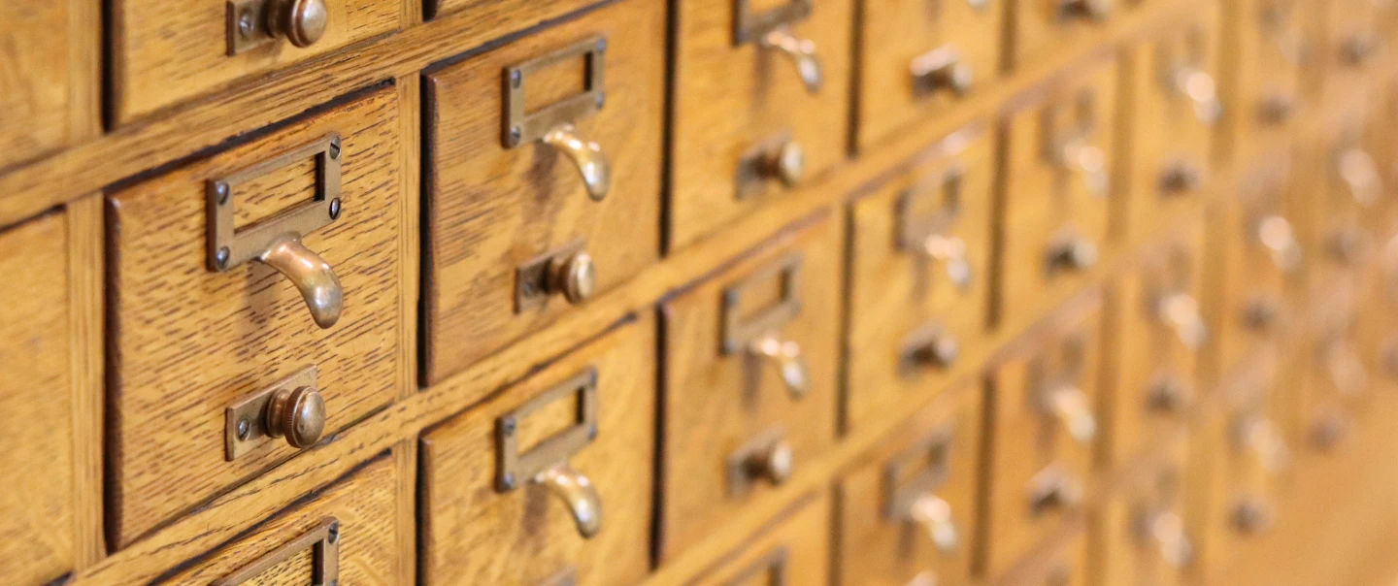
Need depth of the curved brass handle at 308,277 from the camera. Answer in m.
roughly 1.035 m
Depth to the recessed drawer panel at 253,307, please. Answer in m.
roughly 1.056 m
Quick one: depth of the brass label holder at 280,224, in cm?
roughly 104.8 cm
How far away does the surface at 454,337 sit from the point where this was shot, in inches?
roughly 45.8 in
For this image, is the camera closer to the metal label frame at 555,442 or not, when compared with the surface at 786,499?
yes
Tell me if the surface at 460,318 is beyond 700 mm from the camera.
yes
